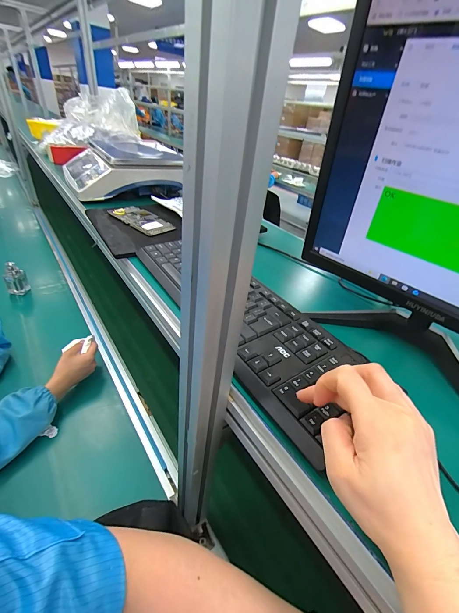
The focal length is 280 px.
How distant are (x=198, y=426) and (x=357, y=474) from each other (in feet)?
0.61

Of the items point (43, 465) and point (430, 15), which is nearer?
point (430, 15)

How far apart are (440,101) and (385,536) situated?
1.148 ft

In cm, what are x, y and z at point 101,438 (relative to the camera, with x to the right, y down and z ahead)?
(-30.2, 31.1, 65.6)

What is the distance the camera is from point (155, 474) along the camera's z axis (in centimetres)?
59.8

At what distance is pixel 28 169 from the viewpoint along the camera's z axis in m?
1.37

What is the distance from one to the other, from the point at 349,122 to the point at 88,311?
965mm

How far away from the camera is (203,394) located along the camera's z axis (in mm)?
288

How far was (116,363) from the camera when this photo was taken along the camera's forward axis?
80.0cm

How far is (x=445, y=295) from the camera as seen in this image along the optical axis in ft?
1.05

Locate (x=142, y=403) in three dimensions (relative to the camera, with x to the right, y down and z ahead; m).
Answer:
(-0.230, 0.257, 0.738)

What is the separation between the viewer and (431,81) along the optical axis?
25.1cm

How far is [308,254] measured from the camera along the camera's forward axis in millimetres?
434

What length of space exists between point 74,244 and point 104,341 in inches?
27.29

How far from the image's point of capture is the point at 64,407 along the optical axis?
704 mm

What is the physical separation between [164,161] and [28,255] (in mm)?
944

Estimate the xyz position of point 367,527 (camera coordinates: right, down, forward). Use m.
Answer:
(0.086, 0.138, 0.173)

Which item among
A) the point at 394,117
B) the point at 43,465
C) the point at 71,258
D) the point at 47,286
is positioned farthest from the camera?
the point at 71,258

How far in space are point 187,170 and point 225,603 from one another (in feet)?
1.12

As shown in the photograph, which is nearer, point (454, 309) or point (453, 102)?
point (453, 102)

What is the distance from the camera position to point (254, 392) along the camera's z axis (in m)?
0.29

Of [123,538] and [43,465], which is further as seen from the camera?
[43,465]

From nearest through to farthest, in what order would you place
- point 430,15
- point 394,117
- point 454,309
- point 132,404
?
1. point 430,15
2. point 394,117
3. point 454,309
4. point 132,404
